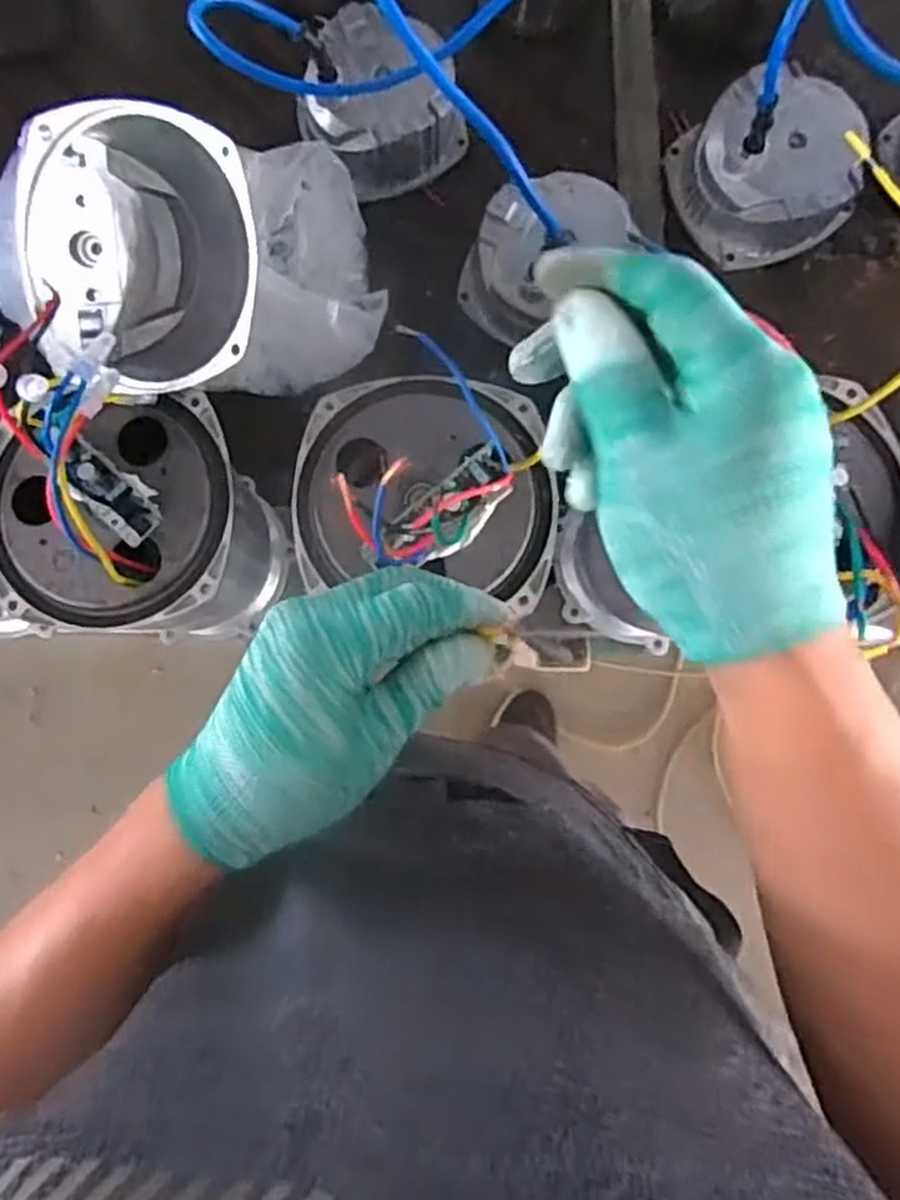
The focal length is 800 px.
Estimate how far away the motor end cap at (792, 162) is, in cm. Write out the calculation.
Endpoints: (758, 66), (758, 269)
Physical span ≈ 15.7 cm
Span in pixels = 269 − 66 = 203 px
Distance from the camera = focal length × physical span / span in pixels = 800 × 15.7 / 203 = 61.9 cm
